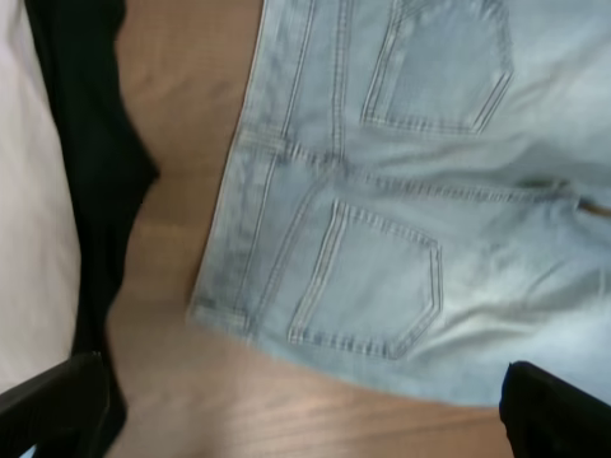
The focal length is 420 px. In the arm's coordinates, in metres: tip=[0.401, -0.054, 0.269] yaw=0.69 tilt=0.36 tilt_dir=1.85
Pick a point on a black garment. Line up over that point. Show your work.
Black garment: at (74, 24)
Spot straight below the gripper: (260, 227)
Offset right in the image ≈ -0.138 m
Offset up in the image ≈ 0.157 m
Image right, in the arm's axes = (cos(yaw), sin(yaw)) = (cos(0.69), sin(0.69)) = (0.771, 0.637)
Image up, in the arm's axes = (-sin(yaw), cos(yaw)) = (-0.637, 0.771)
Move = offset right × image right + offset up × image up = -0.138 × (0.771, 0.637) + 0.157 × (-0.637, 0.771) = (-0.206, 0.033) m
Goal = tip + move = (0.401, -0.054) + (-0.206, 0.033) = (0.195, -0.021) m
Distance to move = √((-0.206)² + 0.033²) = 0.209 m
Lined up before moving (within 0.02 m)? 0.209 ≥ 0.02, so no
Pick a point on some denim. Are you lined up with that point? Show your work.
Denim: at (414, 265)
Spot straight below the gripper: (260, 227)
Offset right in the image ≈ 0.144 m
Offset up in the image ≈ -0.037 m
Image right, in the arm's axes = (cos(yaw), sin(yaw)) = (cos(0.69), sin(0.69)) = (0.771, 0.637)
Image up, in the arm's axes = (-sin(yaw), cos(yaw)) = (-0.637, 0.771)
Move = offset right × image right + offset up × image up = 0.144 × (0.771, 0.637) + (-0.037) × (-0.637, 0.771) = (0.135, 0.063) m
Goal = tip + move = (0.401, -0.054) + (0.135, 0.063) = (0.536, 0.009) m
Distance to move = √(0.135² + 0.063²) = 0.149 m
Lined up (within 0.02 m)? 0.149 ≥ 0.02, so no
